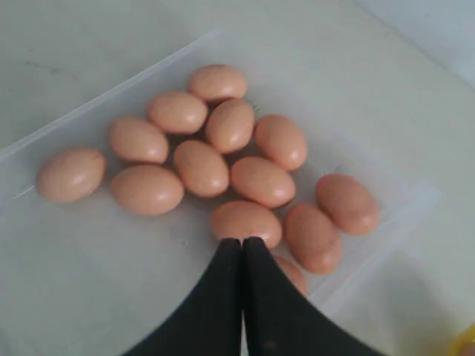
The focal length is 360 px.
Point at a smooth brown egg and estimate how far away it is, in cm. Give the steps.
Location: (240, 219)
Opposite edges: (211, 217), (281, 228)
Apparent span = √((281 - 211)² + (228 - 217)²) = 71 px
Physical span ≈ 5.7 cm
Depth = focal length · physical span / apparent span = 360 · 5.7 / 71 = 28.9 cm
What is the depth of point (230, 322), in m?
0.07
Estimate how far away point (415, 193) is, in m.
0.38
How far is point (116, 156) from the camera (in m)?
0.34
